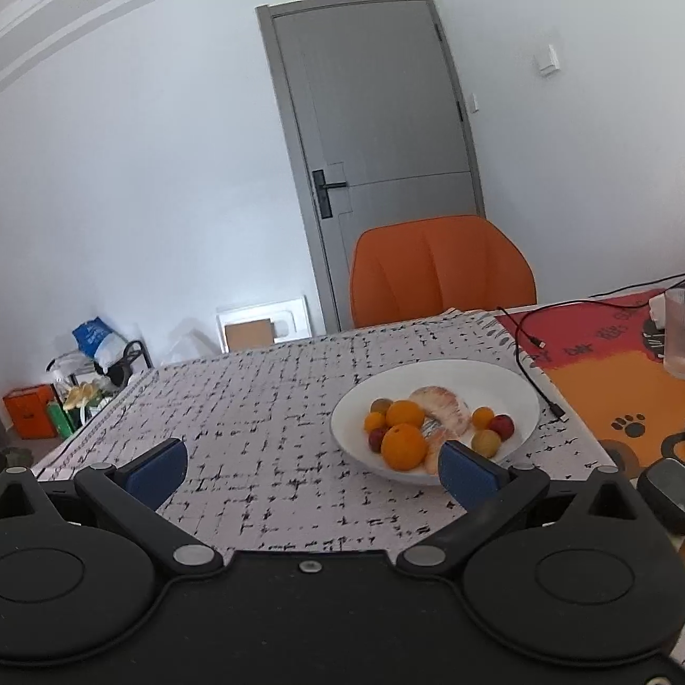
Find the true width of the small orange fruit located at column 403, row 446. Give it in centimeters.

4.0

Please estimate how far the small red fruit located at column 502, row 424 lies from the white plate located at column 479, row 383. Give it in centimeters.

8.4

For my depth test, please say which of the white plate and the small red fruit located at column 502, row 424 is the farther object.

white plate

